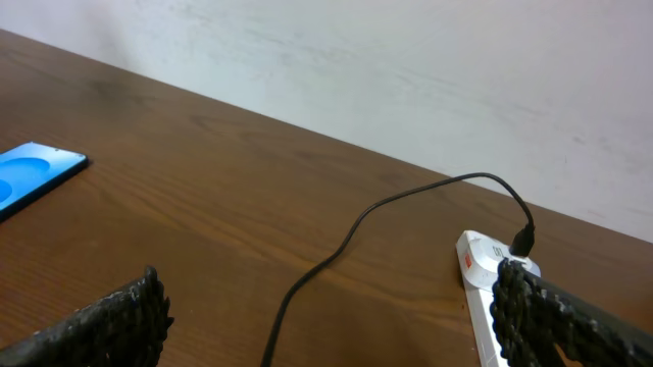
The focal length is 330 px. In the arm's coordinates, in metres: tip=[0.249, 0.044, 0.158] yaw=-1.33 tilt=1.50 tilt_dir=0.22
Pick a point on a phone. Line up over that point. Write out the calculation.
Phone: pixel (37, 166)
Where the gripper would land: below the picture
Error right in the picture: about -0.280 m
Error up in the picture: about 0.246 m
Picture right, in the arm's axes = (cos(yaw), sin(yaw)) = (cos(-1.33), sin(-1.33)) = (0.238, -0.971)
Picture up, in the arm's axes = (-sin(yaw), cos(yaw)) = (0.971, 0.238)
Move = error right * picture right + error up * picture up = -0.280 * (0.238, -0.971) + 0.246 * (0.971, 0.238) = (0.172, 0.330) m
New position = tip + move = (0.249, 0.044) + (0.172, 0.330) = (0.421, 0.374) m
Length of the move = sqrt(0.172^2 + 0.330^2) = 0.372 m
Lined up before moving (within 0.02 m)? 0.372 >= 0.02, so no
